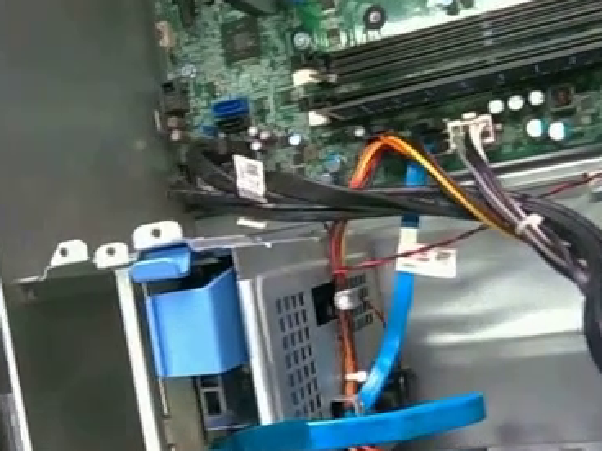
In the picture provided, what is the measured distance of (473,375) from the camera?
0.321 metres

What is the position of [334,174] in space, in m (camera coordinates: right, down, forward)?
(0.017, -0.025, 0.324)

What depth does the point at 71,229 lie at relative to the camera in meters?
0.266

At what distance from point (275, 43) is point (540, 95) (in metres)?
0.136

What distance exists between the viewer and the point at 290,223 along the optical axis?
0.289 m

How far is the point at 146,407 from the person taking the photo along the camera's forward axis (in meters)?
0.209

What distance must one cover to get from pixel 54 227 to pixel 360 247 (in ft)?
0.453

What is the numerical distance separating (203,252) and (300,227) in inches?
3.63

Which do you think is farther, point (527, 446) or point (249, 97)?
point (249, 97)

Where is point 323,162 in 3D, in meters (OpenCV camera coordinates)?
(0.011, -0.031, 0.328)

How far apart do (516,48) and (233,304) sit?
17.7cm

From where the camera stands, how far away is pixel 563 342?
0.994ft

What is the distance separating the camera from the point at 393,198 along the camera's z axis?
0.257m

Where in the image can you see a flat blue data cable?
[344, 438]

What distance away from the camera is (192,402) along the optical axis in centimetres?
20.4

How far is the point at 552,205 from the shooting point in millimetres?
244

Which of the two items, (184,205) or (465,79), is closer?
(465,79)

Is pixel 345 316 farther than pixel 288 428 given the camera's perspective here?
Yes
